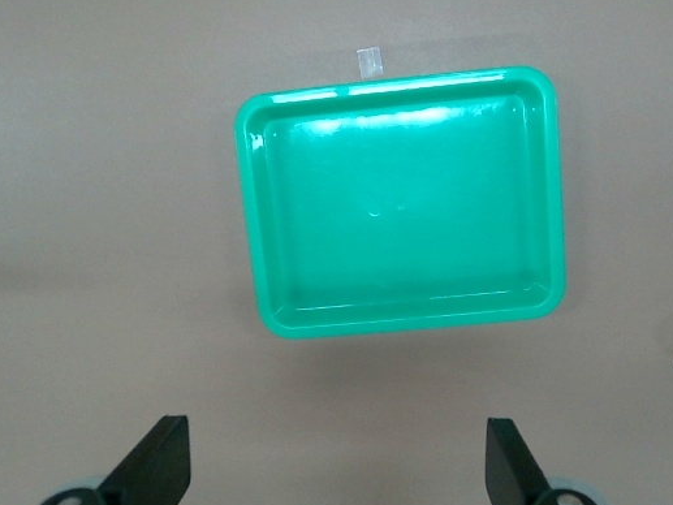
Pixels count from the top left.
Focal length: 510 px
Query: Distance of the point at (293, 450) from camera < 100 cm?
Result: yep
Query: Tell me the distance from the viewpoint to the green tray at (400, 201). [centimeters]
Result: roughly 55.8 cm
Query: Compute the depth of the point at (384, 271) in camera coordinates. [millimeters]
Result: roughly 575 mm
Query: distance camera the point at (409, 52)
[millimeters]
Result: roughly 528 mm
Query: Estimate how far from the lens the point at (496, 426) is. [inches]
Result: roughly 5.5 in
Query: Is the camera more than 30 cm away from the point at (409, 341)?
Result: yep
